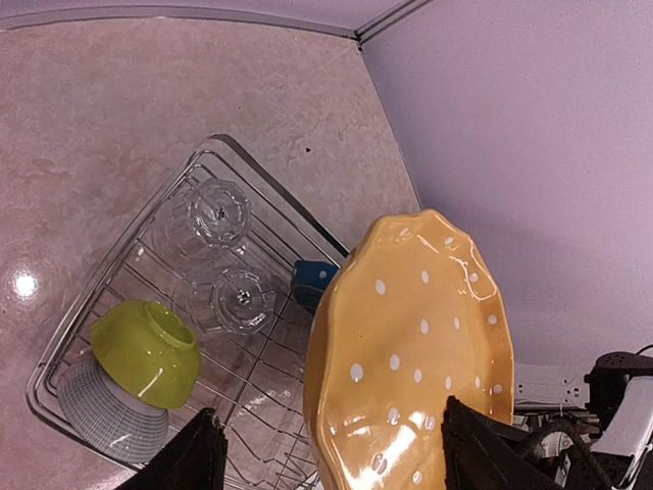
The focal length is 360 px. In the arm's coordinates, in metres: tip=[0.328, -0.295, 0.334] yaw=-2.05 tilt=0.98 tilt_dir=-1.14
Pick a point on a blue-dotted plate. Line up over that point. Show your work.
Blue-dotted plate: pixel (314, 278)
Spot straight below the gripper: (146, 367)
Offset right in the image ≈ 0.167 m
Offset up in the image ≈ 0.089 m
Image right, in the arm's axes = (cos(yaw), sin(yaw)) = (cos(-2.05), sin(-2.05)) = (-0.461, -0.887)
Image up, in the arm's axes = (-sin(yaw), cos(yaw)) = (0.887, -0.461)
Move = offset right × image right + offset up × image up = 0.167 × (-0.461, -0.887) + 0.089 × (0.887, -0.461) = (0.002, -0.189) m
New position = tip + move = (0.328, -0.295) + (0.002, -0.189) = (0.330, -0.484) m
Length of the move = √(0.002² + (-0.189)²) = 0.189 m
Lined up before moving (within 0.02 m)? 0.189 ≥ 0.02, so no
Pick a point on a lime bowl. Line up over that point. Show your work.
Lime bowl: pixel (147, 352)
Spot straight below the gripper: (146, 367)
Offset right in the image ≈ 0.001 m
Offset up in the image ≈ 0.012 m
Image right, in the arm's axes = (cos(yaw), sin(yaw)) = (cos(-2.05), sin(-2.05)) = (-0.461, -0.887)
Image up, in the arm's axes = (-sin(yaw), cos(yaw)) = (0.887, -0.461)
Move = offset right × image right + offset up × image up = 0.001 × (-0.461, -0.887) + 0.012 × (0.887, -0.461) = (0.010, -0.006) m
New position = tip + move = (0.328, -0.295) + (0.010, -0.006) = (0.338, -0.301) m
Length of the move = √(0.010² + (-0.006)²) = 0.012 m
Lined up before moving (within 0.02 m)? 0.012 < 0.02, so yes
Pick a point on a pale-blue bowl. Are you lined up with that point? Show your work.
Pale-blue bowl: pixel (102, 409)
Spot straight below the gripper: (146, 367)
Offset right in the image ≈ -0.037 m
Offset up in the image ≈ -0.036 m
Image right, in the arm's axes = (cos(yaw), sin(yaw)) = (cos(-2.05), sin(-2.05)) = (-0.461, -0.887)
Image up, in the arm's axes = (-sin(yaw), cos(yaw)) = (0.887, -0.461)
Move = offset right × image right + offset up × image up = -0.037 × (-0.461, -0.887) + (-0.036) × (0.887, -0.461) = (-0.015, 0.049) m
New position = tip + move = (0.328, -0.295) + (-0.015, 0.049) = (0.313, -0.246) m
Length of the move = √((-0.015)² + 0.049²) = 0.051 m
Lined up (within 0.02 m)? 0.051 ≥ 0.02, so no
